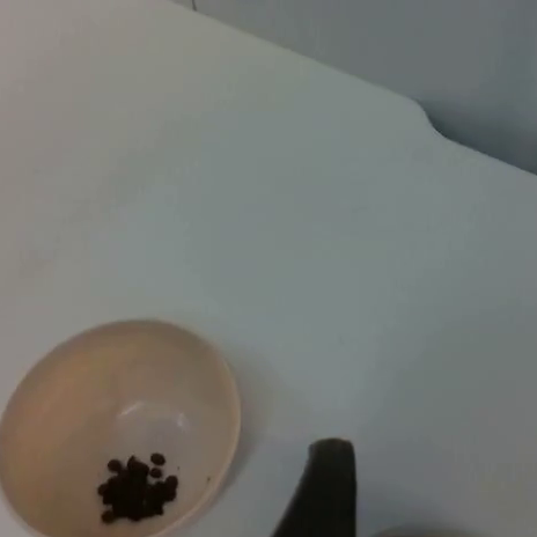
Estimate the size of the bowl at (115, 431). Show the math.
Physical size ≈ 13.5 cm
Edge pixels: (69, 339), (165, 530)
Size in the image = √((165 - 69)² + (530 - 339)²) = 214 px
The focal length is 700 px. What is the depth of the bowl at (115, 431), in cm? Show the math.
Depth = focal length × physical size / size in the image = 700 × 13.5 / 214 = 44.2 cm
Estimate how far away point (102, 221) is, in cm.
59.2
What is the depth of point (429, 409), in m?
0.490
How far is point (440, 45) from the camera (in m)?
0.594
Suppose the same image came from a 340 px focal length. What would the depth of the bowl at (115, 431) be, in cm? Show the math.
Depth = focal length × physical size / size in the image = 340 × 13.5 / 214 = 21.4 cm
